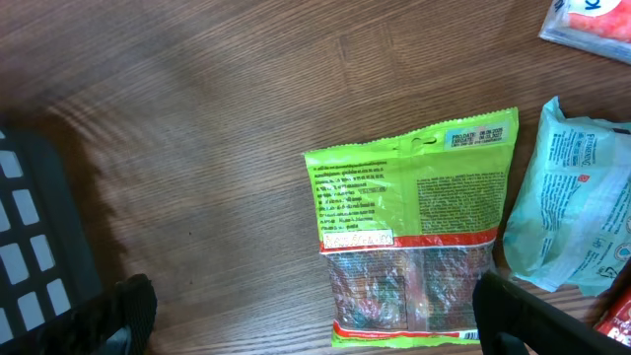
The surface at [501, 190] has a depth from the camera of 8 inches.
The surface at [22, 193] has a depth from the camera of 9 inches.
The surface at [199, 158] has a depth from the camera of 10 inches.
